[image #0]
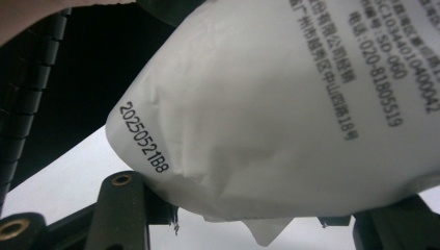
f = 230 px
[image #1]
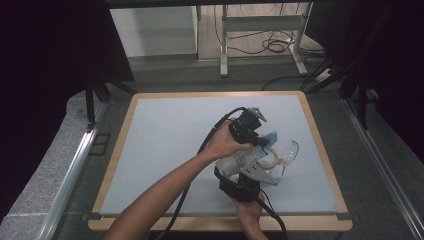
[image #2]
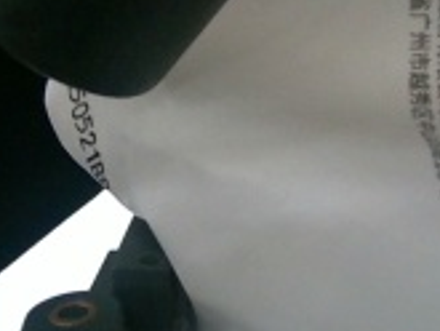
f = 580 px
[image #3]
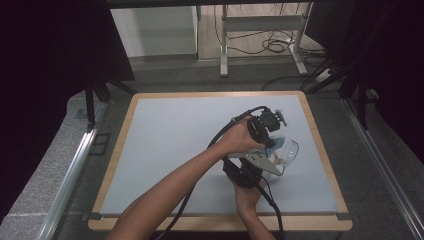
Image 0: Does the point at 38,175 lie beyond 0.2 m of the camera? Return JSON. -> {"estimate": true}
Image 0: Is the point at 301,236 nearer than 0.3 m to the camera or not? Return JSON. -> {"estimate": true}
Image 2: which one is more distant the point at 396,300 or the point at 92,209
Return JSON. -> {"estimate": "point at 92,209"}
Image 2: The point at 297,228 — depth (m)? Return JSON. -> {"estimate_m": 0.072}
